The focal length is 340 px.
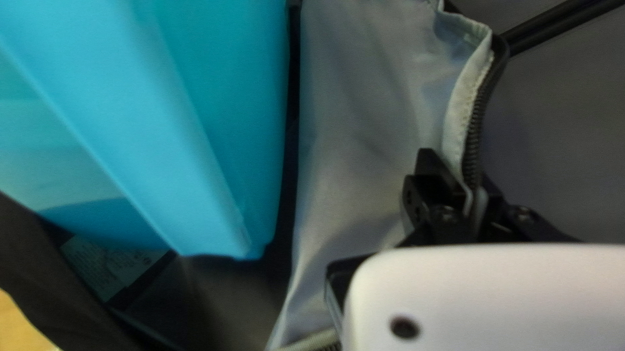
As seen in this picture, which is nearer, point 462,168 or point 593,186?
point 462,168

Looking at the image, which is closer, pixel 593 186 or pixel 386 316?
pixel 386 316

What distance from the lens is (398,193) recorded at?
6.77 inches

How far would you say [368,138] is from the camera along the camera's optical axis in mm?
183

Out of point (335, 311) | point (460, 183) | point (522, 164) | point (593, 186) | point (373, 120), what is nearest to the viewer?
point (335, 311)

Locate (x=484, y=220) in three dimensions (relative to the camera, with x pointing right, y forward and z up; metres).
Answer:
(0.062, 0.120, -0.017)

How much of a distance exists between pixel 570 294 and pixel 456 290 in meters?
0.022

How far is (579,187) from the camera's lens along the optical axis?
549 mm

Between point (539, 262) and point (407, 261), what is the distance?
2.9cm

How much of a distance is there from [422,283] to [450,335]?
12 millimetres

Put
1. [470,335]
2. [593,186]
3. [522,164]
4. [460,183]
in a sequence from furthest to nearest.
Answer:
[522,164] > [593,186] > [460,183] > [470,335]

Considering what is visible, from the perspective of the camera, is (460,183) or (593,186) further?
(593,186)

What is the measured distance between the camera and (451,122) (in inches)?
5.58

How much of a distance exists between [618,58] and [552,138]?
0.138 meters

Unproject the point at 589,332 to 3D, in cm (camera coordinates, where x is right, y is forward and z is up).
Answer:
(5.1, 6.2, -3.0)

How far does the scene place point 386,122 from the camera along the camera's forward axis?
18.6cm

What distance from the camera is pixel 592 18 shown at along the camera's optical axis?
0.509m

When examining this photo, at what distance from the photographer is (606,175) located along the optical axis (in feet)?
1.711

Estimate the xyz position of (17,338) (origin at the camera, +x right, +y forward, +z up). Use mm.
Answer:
(-177, 208, -102)

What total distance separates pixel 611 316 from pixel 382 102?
0.466 ft

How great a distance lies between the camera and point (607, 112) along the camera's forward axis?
0.511 meters

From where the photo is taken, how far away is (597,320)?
6.4cm
